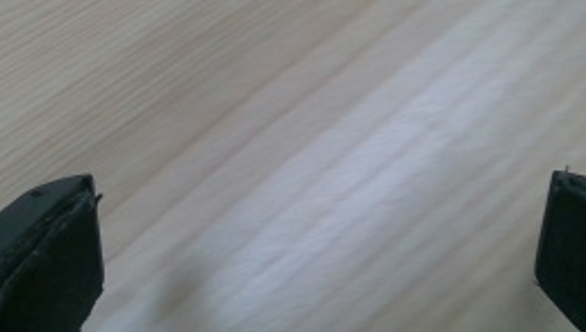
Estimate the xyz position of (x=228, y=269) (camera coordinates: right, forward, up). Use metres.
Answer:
(-0.016, 0.121, -0.025)

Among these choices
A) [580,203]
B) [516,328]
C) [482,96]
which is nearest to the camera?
[580,203]

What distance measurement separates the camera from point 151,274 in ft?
0.40

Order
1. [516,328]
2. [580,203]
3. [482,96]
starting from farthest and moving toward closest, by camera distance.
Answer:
[482,96]
[516,328]
[580,203]

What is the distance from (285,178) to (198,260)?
0.03 metres

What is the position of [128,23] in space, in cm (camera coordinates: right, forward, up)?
(-5.1, 15.0, 4.4)

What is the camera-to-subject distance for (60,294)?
75 millimetres

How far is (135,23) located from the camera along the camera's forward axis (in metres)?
0.15

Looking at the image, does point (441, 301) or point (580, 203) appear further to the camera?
point (441, 301)

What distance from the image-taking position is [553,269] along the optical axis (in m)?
0.09

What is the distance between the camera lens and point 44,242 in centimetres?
7.0

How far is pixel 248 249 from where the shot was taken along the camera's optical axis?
0.12 meters

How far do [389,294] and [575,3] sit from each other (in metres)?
0.10

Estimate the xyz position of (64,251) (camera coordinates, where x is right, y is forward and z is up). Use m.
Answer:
(-0.036, 0.077, -0.014)

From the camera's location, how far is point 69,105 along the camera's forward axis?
14.0 cm

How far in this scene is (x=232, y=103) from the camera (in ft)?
0.45

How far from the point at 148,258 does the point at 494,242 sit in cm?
8.4

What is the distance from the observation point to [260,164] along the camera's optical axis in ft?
0.43

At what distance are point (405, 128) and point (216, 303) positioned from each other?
66 millimetres

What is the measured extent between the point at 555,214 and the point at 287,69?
0.08 m

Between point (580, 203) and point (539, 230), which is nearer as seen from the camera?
point (580, 203)

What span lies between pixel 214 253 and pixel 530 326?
7.4cm
